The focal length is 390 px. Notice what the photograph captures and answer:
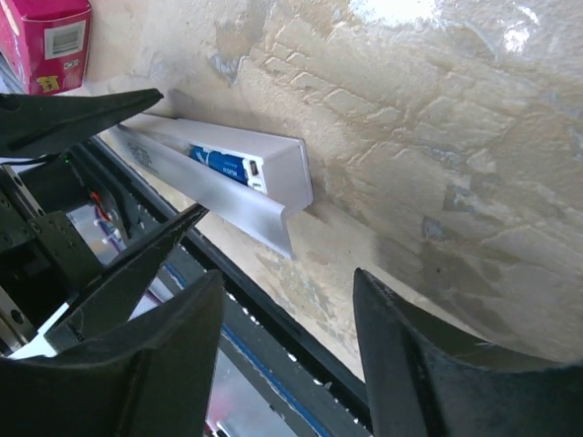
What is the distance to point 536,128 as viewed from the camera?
0.296 ft

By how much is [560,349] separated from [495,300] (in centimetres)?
2.2

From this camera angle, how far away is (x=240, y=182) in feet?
0.520

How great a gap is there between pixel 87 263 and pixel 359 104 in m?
0.162

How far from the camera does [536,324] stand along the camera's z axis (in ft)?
0.374

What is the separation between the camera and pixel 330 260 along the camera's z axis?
18.0 centimetres

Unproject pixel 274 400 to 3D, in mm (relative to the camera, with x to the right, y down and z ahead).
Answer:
(-14, 157, 327)

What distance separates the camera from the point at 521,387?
4.4 cm

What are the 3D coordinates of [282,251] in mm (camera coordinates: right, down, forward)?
(-4, 13, 158)

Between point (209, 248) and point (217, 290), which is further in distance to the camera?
point (209, 248)

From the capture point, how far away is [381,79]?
0.378 feet

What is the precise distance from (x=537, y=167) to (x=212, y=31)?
0.134m

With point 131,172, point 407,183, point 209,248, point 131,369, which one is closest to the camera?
point 131,369

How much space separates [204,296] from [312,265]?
0.297 ft

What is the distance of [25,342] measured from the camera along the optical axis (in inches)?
5.41

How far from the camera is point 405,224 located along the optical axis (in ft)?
0.442

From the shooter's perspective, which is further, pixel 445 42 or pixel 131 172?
pixel 131 172

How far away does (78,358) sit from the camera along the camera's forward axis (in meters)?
0.063

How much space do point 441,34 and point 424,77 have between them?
0.011m

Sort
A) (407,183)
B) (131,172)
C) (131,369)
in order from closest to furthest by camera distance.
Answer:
(131,369) → (407,183) → (131,172)

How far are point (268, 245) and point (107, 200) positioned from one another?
327 millimetres

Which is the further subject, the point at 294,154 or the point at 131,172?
the point at 131,172

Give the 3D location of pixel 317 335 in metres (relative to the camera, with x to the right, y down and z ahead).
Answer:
(0.015, 0.069, 0.227)
